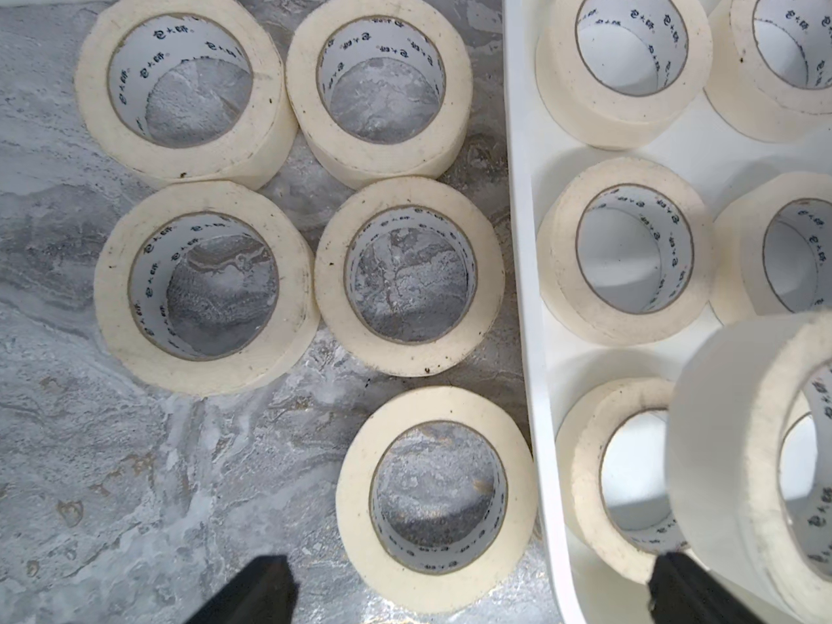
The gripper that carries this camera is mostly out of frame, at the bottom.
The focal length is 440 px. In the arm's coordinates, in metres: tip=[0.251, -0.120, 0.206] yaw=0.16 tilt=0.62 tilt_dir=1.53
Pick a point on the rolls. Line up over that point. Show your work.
Rolls: at (620, 250)
Spot straight below the gripper: (430, 459)
Offset right in the image ≈ 0.135 m
Offset up in the image ≈ 0.135 m
Image right, in the arm's axes = (cos(yaw), sin(yaw)) = (cos(0.16), sin(0.16)) = (0.987, 0.159)
Image up, in the arm's axes = (-sin(yaw), cos(yaw)) = (-0.159, 0.987)
Move = offset right * image right + offset up * image up = 0.135 * (0.987, 0.159) + 0.135 * (-0.159, 0.987) = (0.112, 0.155) m
Goal = tip + move = (0.251, -0.120) + (0.112, 0.155) = (0.363, 0.035) m
Distance to move = sqrt(0.112^2 + 0.155^2) = 0.191 m
Lined up to begin with (within 0.02 m)? 0.191 >= 0.02, so no
